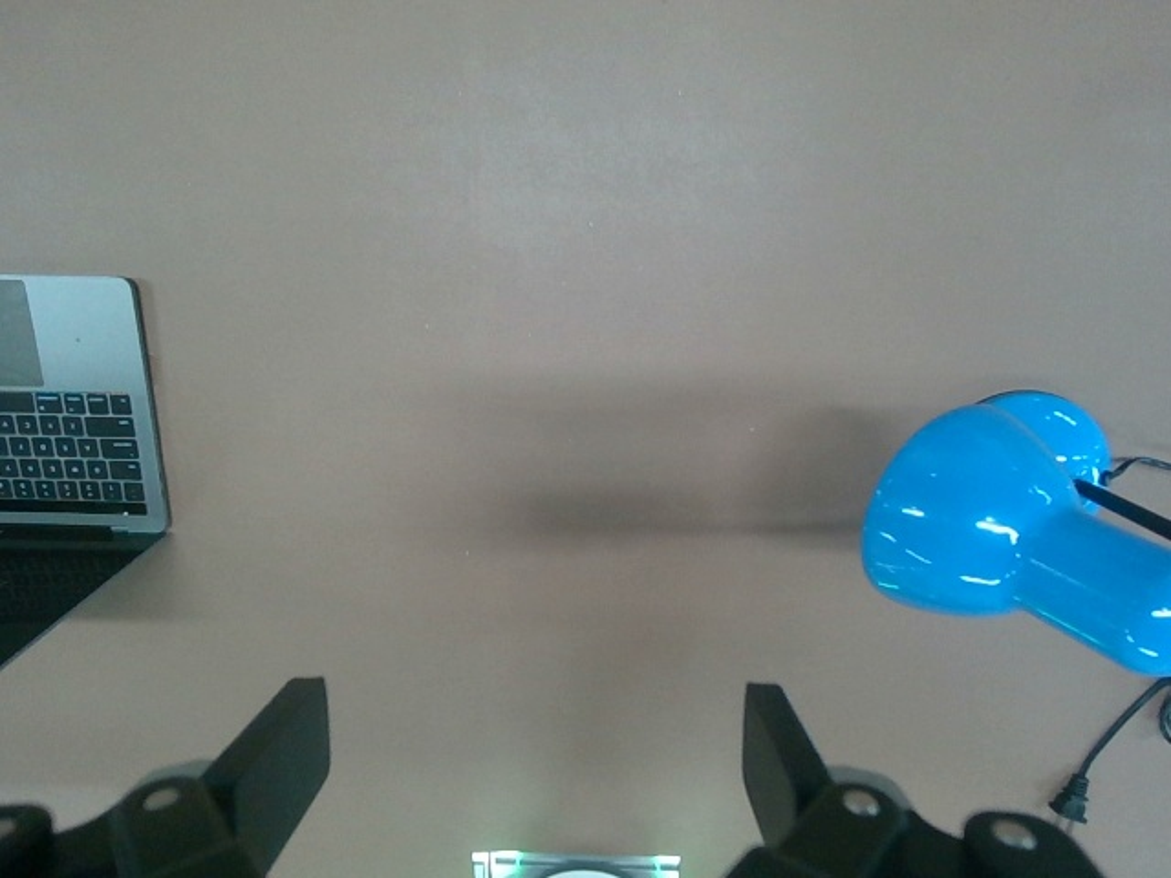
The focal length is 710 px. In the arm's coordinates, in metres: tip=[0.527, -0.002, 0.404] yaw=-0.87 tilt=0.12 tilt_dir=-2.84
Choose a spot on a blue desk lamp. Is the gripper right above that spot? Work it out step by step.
Blue desk lamp: at (985, 522)
Spot straight below the gripper: (594, 403)
Error right in the image ≈ 0.187 m
Error up in the image ≈ -0.016 m
Image right, in the arm's axes = (cos(yaw), sin(yaw)) = (cos(-0.87), sin(-0.87)) = (0.645, -0.764)
Image up, in the arm's axes = (-sin(yaw), cos(yaw)) = (0.764, 0.645)
Move = error right × image right + error up × image up = 0.187 × (0.645, -0.764) + (-0.016) × (0.764, 0.645) = (0.108, -0.153) m
New position = tip + move = (0.527, -0.002) + (0.108, -0.153) = (0.635, -0.155) m
Length of the move = √(0.108² + (-0.153)²) = 0.187 m
Lined up (within 0.02 m)? 0.187 ≥ 0.02, so no
